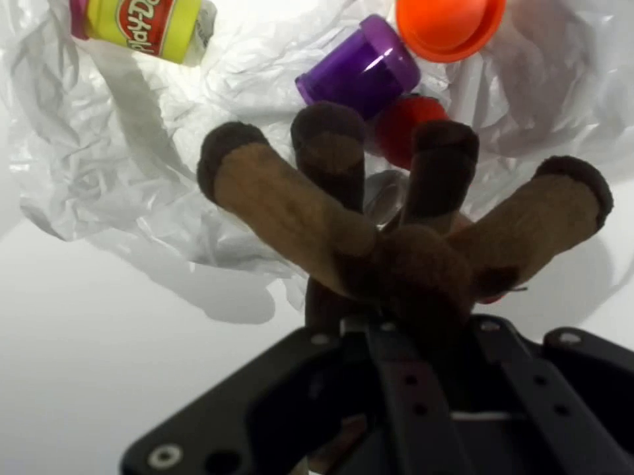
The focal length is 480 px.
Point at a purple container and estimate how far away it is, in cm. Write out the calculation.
Pixel: (366, 73)
Edge pixels: (335, 48), (385, 108)
Size in pixels = √((385 − 335)² + (108 − 48)²) = 78 px
True size ≈ 4.1 cm
Distance from the camera = focal length × true size / size in pixels = 480 × 4.1 / 78 = 25.2 cm
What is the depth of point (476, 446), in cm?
8.8
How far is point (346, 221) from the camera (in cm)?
13.5
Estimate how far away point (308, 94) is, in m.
0.27
